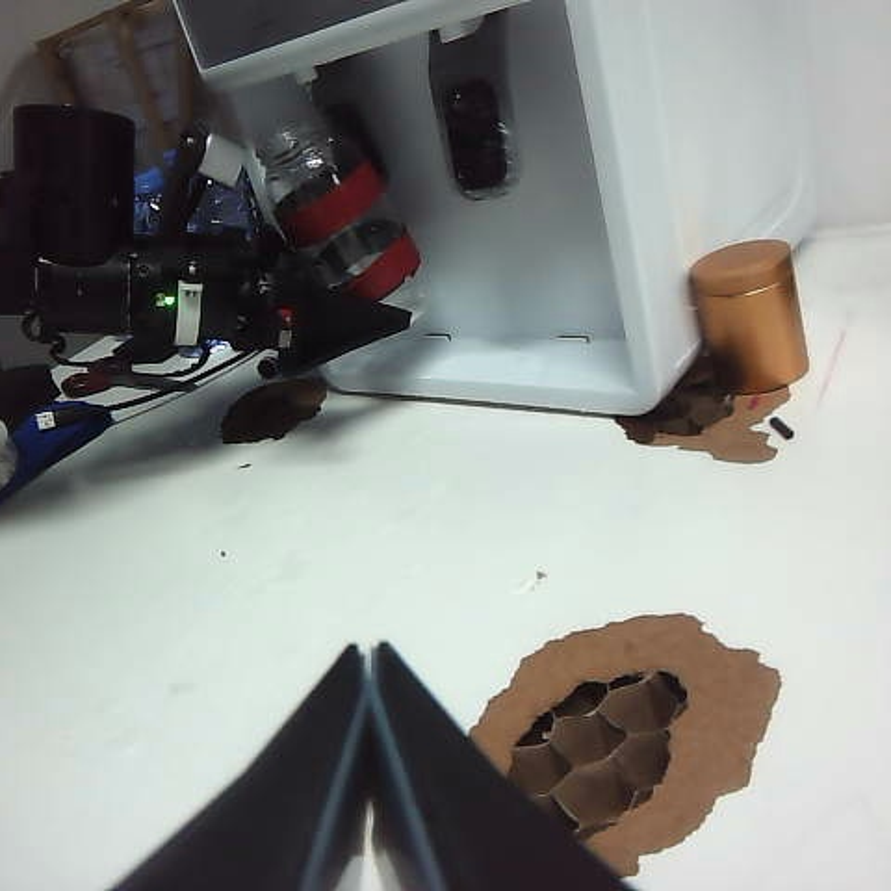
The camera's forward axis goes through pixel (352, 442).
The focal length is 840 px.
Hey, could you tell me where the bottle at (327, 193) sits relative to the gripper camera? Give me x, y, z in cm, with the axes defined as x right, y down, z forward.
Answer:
-1.3, -13.6, 46.1
